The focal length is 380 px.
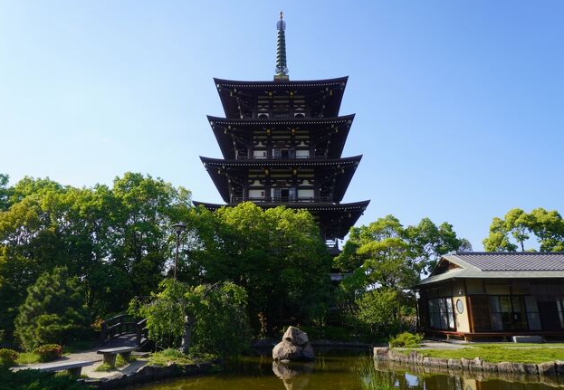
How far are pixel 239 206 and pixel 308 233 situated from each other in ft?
14.2

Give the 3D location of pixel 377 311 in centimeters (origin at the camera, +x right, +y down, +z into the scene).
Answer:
(507, 617, 2042)

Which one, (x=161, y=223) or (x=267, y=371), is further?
(x=161, y=223)

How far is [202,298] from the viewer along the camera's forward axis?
47.0 ft

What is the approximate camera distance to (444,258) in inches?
889

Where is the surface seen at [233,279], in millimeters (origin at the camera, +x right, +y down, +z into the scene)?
(-2655, 4562, 20840)

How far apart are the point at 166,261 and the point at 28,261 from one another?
6.66m

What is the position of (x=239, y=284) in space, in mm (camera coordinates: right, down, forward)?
(-2389, 5021, 21549)

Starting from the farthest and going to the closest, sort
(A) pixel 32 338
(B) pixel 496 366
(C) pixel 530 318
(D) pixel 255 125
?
(D) pixel 255 125
(C) pixel 530 318
(A) pixel 32 338
(B) pixel 496 366

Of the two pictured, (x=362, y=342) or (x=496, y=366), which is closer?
(x=496, y=366)

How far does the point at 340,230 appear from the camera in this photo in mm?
30535

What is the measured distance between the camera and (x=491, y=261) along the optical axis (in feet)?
69.0

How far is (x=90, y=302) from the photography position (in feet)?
69.5

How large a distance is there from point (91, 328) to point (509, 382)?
17007 millimetres

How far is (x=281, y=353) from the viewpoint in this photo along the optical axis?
1647 cm

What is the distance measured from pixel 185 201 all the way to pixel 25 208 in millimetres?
8387

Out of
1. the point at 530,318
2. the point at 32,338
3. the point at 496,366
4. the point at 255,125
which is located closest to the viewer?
the point at 496,366

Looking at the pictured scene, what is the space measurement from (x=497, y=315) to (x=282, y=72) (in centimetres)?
2619

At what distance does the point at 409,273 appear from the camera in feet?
76.5

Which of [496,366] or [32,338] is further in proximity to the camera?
[32,338]

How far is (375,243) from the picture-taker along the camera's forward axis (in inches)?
939

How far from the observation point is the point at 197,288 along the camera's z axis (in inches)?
581

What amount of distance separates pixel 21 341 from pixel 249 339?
10.8 m
